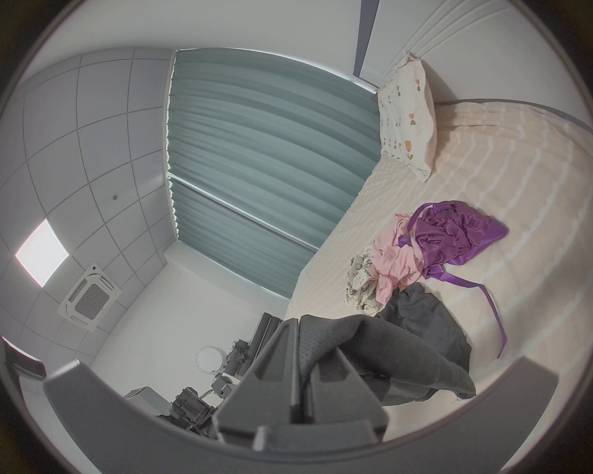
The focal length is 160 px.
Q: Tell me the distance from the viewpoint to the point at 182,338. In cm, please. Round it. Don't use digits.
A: two hundred twenty-one centimetres
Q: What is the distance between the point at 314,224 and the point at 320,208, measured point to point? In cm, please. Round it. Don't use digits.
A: twenty-three centimetres
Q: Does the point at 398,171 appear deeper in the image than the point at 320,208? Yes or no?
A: no
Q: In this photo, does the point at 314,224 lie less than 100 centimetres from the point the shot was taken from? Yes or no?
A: no
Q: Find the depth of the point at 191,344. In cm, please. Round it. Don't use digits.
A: two hundred twenty-one centimetres
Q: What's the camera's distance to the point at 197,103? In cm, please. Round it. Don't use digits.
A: one hundred thirty centimetres
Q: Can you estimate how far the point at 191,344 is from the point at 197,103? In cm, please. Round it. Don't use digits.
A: three hundred sixty-two centimetres
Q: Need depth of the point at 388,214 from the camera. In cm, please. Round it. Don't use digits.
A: sixty-five centimetres
